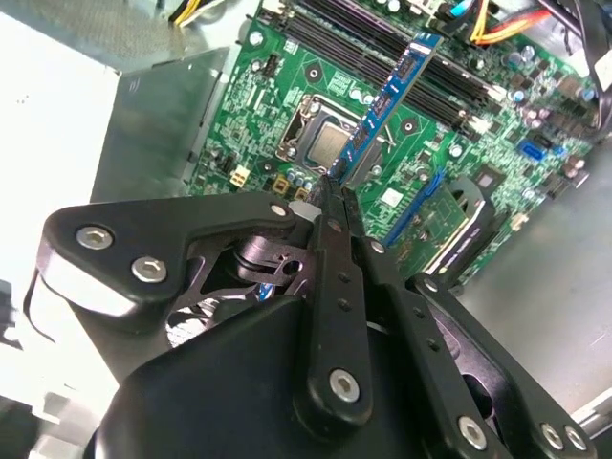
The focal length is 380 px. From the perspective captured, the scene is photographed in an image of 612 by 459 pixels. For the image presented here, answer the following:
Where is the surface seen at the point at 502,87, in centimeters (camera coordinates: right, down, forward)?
(13.0, -9.1, 24.7)

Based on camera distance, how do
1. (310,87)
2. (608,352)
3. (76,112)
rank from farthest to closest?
(310,87), (608,352), (76,112)

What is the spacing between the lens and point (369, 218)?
0.30 meters

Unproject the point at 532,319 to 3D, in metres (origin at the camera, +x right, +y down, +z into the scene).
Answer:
(0.152, 0.063, 0.252)

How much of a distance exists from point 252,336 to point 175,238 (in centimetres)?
2.8

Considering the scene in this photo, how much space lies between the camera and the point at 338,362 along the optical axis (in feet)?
0.23

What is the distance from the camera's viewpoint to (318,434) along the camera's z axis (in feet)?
0.20

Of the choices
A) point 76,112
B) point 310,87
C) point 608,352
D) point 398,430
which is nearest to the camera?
point 398,430

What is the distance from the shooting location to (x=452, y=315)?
0.368 feet

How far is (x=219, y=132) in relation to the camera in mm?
278

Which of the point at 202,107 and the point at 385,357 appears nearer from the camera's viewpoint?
the point at 385,357

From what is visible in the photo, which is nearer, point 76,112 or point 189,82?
point 76,112

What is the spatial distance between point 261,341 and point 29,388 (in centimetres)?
54.2

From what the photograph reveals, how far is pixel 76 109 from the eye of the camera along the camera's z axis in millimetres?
132

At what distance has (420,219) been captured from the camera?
269 millimetres

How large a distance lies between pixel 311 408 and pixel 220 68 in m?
0.25

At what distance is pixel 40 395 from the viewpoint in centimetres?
46.8

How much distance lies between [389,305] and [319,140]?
18.9 cm

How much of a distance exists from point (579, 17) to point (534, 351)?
189mm

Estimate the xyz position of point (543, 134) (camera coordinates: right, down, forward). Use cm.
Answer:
(16.4, -6.3, 25.7)

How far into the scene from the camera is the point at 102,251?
0.235 feet

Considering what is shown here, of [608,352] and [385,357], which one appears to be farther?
[608,352]

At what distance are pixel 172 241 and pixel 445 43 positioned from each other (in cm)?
22.9
